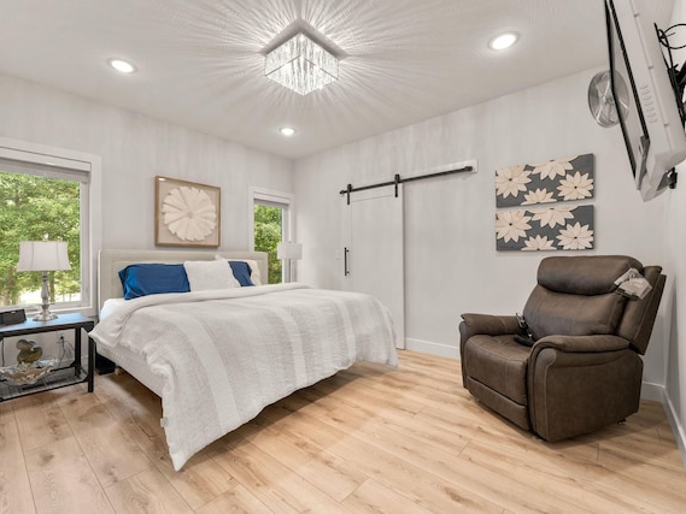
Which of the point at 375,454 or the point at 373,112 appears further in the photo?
the point at 373,112

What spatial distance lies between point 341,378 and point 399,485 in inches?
55.6

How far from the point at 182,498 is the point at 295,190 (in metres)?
4.34

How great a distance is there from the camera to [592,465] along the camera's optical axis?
5.75 feet

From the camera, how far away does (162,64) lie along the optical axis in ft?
8.66

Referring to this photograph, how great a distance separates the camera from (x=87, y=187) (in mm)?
3232

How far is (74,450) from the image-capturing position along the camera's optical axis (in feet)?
5.96

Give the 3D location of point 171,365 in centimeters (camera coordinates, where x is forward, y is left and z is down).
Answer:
(172, 89, 56)

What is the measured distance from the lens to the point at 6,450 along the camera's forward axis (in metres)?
1.80

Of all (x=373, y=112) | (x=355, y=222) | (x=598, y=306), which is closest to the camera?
(x=598, y=306)

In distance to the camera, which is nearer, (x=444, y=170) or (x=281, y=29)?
(x=281, y=29)

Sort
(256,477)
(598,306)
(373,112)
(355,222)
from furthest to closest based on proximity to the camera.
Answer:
(355,222) > (373,112) > (598,306) > (256,477)

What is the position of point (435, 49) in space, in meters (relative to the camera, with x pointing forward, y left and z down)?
(2.53, -0.69, -1.55)

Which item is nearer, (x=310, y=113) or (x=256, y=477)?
(x=256, y=477)

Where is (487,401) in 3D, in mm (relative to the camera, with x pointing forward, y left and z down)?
(2233, -947, 951)

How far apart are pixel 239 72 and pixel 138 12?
82 centimetres

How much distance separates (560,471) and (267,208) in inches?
175

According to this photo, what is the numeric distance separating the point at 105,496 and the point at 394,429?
1.53 metres

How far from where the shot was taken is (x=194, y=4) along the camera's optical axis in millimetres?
2027

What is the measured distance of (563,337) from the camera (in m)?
1.91

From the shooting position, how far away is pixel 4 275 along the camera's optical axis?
2769 mm

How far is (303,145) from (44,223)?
2978 mm

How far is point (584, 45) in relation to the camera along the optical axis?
2.51 meters
